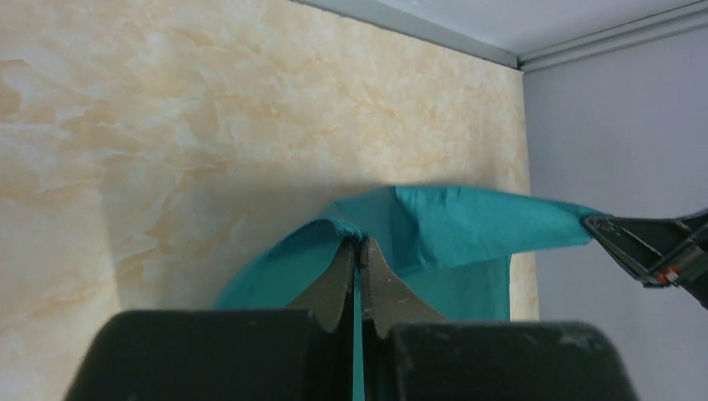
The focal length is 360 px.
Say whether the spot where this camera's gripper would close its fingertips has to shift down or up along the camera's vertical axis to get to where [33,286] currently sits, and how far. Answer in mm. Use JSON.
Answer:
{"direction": "down", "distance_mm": 21}

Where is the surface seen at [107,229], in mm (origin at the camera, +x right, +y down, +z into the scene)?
(-134, 15, 190)

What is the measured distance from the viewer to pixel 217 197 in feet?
0.764

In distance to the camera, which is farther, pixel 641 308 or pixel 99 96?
pixel 641 308

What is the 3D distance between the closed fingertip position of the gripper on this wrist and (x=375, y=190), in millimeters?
191

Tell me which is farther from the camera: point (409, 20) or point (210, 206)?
point (409, 20)

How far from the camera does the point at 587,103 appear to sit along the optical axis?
0.595m

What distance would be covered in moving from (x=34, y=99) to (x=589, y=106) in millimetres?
691

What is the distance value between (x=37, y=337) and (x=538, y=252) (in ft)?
2.188

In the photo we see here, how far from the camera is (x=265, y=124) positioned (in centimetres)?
25.8

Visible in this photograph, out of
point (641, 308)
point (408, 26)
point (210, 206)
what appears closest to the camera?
point (210, 206)

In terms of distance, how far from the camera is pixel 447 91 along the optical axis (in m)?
0.431

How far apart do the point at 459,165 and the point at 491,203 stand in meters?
0.082

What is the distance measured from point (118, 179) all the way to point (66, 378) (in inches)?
4.04

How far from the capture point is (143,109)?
0.666 ft

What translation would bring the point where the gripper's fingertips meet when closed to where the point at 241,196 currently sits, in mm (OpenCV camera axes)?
(-80, -22, 95)

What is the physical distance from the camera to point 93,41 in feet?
0.615

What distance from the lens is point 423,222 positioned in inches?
14.06

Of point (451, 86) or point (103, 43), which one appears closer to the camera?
point (103, 43)

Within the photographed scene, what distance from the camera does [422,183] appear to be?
0.390 meters

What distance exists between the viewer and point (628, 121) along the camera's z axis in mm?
560

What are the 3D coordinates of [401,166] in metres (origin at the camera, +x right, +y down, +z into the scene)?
(0.042, -0.034, 0.365)

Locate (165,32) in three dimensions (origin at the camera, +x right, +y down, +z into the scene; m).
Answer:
(-0.115, -0.100, 0.212)

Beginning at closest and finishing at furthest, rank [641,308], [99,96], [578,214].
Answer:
[99,96] < [578,214] < [641,308]

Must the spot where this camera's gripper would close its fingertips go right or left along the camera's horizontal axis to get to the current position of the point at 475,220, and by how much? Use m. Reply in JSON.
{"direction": "right", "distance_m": 0.119}

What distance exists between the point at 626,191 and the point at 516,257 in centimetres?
21.2

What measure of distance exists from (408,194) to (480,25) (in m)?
0.257
